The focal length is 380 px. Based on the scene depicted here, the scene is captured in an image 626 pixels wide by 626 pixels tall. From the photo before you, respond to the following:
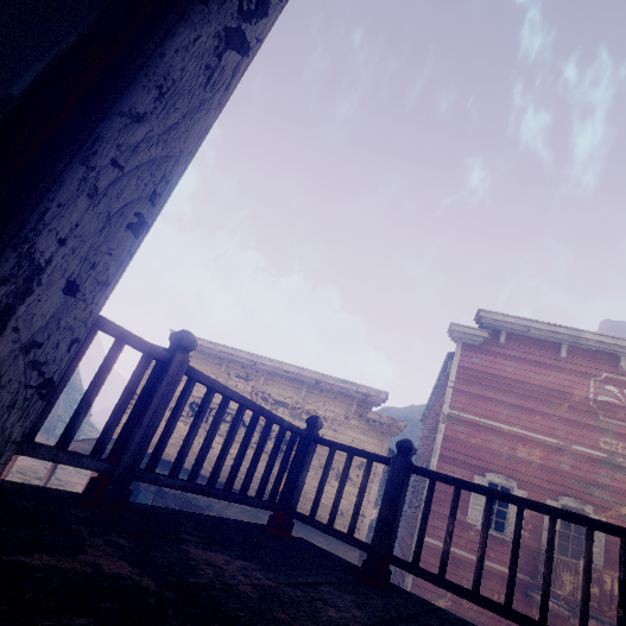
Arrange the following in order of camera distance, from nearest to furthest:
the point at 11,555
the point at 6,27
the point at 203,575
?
the point at 11,555, the point at 203,575, the point at 6,27

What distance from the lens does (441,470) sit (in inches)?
477

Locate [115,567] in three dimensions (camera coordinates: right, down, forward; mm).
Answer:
(-723, 933, 1342)

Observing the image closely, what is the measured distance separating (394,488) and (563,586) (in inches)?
350

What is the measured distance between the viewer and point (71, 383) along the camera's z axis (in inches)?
2315

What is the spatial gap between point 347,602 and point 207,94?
2481 millimetres

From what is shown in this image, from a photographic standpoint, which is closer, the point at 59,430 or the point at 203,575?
the point at 203,575

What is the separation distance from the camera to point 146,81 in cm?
111

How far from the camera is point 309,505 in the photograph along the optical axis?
12.1 meters

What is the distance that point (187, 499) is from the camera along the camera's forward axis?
35.0 ft

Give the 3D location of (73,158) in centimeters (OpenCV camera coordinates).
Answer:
(-60, -38, 95)

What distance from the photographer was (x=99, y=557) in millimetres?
1368

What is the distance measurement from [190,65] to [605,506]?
14627 millimetres

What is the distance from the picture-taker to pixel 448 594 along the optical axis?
10639 millimetres

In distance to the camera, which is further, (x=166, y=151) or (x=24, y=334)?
(x=166, y=151)

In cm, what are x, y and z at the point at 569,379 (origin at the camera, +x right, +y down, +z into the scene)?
(847, 223, 1277)

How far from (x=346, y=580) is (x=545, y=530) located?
11497 mm

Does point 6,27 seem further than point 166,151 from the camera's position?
Yes

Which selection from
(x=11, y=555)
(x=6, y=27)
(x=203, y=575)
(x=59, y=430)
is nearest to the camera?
(x=11, y=555)

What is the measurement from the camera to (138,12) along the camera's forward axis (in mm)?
1188

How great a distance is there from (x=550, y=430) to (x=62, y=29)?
48.2 feet

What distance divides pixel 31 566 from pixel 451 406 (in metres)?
13.3

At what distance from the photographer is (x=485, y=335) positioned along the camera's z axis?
13.6 metres
